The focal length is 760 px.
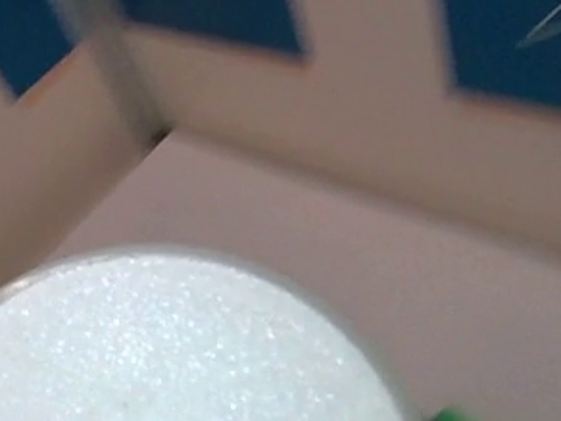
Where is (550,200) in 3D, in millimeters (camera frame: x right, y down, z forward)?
(194, -6, 598)

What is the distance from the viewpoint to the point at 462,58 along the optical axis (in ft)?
1.807

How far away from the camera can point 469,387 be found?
56.1 centimetres

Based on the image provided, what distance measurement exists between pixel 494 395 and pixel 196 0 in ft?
1.347

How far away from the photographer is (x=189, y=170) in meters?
0.813

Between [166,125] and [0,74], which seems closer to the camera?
[0,74]

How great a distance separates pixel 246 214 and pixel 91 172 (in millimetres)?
231

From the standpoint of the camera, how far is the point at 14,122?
766mm

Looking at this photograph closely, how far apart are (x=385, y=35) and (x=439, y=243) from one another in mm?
183

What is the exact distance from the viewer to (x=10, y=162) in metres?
0.776

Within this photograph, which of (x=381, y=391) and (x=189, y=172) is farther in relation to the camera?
(x=189, y=172)

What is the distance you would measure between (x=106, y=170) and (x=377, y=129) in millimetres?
363

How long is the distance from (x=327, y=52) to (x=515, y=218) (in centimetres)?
19.8

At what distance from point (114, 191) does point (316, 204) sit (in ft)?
0.772

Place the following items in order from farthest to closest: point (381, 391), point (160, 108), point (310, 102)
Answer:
point (160, 108)
point (310, 102)
point (381, 391)

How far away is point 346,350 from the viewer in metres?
0.059

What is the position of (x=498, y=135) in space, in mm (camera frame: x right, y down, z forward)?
(153, -53, 582)

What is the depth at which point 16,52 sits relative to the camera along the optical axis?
2.437 feet

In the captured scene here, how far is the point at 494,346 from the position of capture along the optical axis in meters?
0.579

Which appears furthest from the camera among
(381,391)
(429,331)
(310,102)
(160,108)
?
(160,108)

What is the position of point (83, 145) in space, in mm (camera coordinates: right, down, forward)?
(-225, -76, 847)

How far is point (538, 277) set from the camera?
0.613 m
